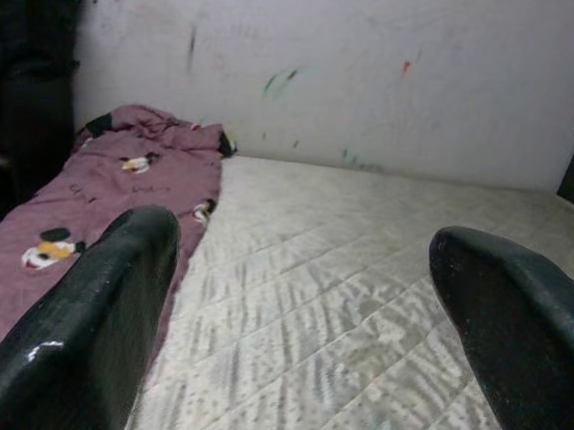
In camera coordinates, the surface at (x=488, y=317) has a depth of 8 cm.
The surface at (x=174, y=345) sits 62 cm from the camera.
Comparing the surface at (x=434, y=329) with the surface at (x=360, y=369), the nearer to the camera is the surface at (x=360, y=369).
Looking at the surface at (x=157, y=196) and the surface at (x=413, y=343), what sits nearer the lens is the surface at (x=413, y=343).
